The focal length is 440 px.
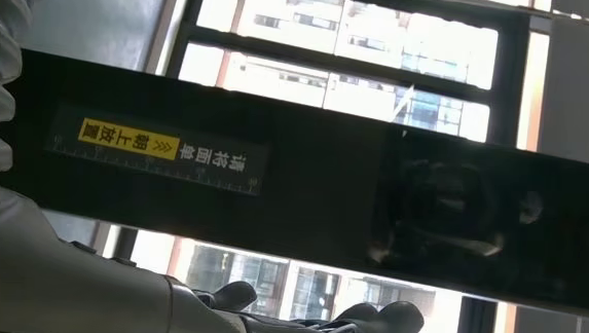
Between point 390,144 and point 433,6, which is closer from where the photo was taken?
point 390,144

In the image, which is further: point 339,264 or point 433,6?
point 433,6

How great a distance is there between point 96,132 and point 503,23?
3368 mm

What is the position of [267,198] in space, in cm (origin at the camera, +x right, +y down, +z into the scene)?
(-2.4, 3.0, 40.8)

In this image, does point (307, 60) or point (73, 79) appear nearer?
point (73, 79)

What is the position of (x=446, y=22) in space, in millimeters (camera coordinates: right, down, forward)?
(1069, -1009, 3136)

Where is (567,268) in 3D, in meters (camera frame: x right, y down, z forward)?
(0.258, 0.096, 0.402)

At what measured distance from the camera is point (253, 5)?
3.070 meters

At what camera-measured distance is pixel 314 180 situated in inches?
16.32

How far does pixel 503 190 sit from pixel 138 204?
34.3cm

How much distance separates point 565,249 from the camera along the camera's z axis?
40.6cm

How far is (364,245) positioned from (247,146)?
142 millimetres

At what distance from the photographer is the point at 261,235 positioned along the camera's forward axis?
399 millimetres

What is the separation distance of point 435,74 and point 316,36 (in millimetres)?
851

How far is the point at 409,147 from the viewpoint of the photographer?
1.404 ft

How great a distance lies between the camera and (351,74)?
3010 mm

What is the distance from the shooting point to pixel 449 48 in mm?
3085

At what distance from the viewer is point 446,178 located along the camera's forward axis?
42.1 cm

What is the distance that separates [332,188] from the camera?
0.413 meters

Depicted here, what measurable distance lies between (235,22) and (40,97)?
2750mm

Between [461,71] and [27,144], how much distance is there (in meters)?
3.048
